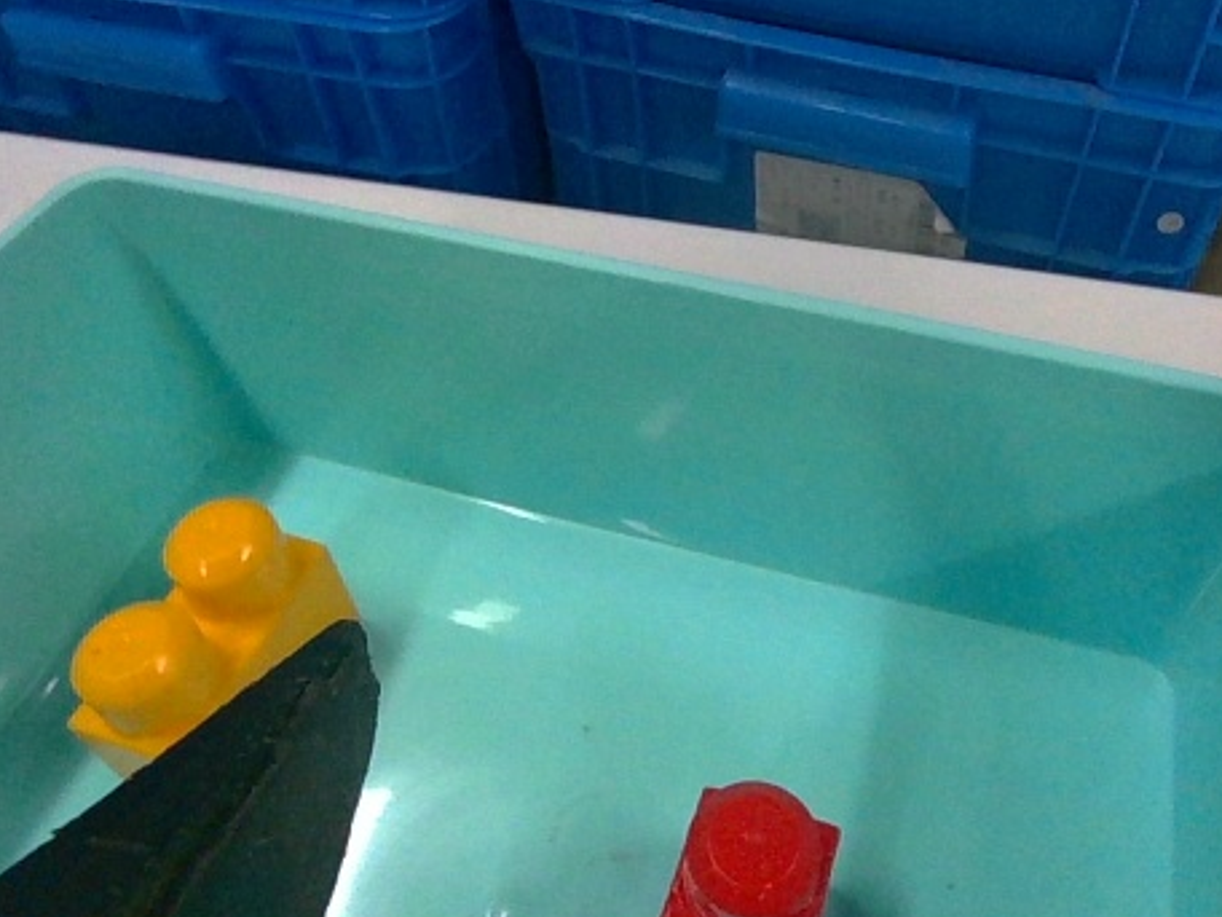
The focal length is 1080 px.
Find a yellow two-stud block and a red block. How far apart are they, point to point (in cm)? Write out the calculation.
Yellow two-stud block: at (196, 626), depth: about 24.8 cm
Red block: at (754, 902), depth: about 20.1 cm
Offset in the image plane: about 13.5 cm
Depth offset = 24.8 - 20.1 = 4.7 cm
Straight-line distance = sqrt(offset in the image plane^2 + depth offset^2) = sqrt(13.5^2 + 4.7^2) = 14.3 cm
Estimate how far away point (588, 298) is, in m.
0.26
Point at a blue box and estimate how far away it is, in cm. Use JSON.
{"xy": [623, 105], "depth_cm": 47.2}
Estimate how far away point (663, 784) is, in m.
0.27
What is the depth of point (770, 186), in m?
0.48
